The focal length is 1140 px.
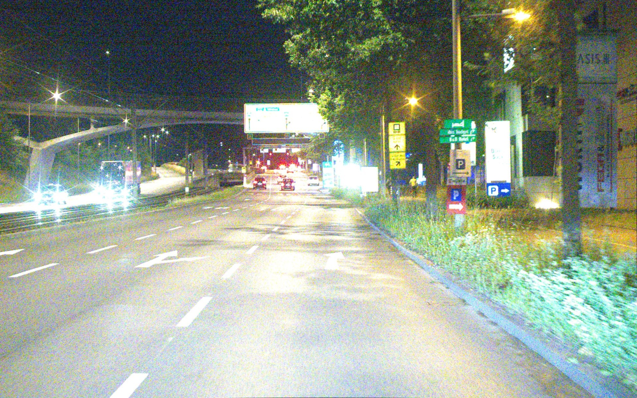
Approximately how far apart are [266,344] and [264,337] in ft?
1.94

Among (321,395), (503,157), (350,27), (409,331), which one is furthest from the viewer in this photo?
(503,157)

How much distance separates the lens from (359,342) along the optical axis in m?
11.0

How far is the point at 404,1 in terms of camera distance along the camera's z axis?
29.9m

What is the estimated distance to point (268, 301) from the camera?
47.9 ft

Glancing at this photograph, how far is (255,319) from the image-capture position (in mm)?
12653

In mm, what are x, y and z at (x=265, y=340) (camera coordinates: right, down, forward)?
(-496, 1399, 11041)

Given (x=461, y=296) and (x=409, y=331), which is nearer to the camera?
(x=409, y=331)

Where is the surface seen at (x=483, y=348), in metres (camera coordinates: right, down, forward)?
(1.56, 1.42, 10.57)

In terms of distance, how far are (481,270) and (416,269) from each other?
10.2 ft

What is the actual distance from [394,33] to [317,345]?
19082 millimetres

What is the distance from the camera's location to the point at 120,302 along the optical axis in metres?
14.4

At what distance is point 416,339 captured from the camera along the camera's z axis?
36.6 ft

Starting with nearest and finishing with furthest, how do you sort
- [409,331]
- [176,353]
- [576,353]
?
[576,353] < [176,353] < [409,331]

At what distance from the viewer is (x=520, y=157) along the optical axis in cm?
7338

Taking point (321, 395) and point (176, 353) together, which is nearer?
point (321, 395)

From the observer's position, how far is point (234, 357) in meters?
9.96

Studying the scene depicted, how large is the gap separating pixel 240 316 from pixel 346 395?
16.1ft

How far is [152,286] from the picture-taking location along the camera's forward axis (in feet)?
53.9

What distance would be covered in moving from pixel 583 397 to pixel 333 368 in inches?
85.5

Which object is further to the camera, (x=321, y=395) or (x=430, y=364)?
(x=430, y=364)

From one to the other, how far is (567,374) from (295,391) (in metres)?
2.25

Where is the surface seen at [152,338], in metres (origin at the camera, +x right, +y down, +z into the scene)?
(-1.60, 1.39, 11.09)
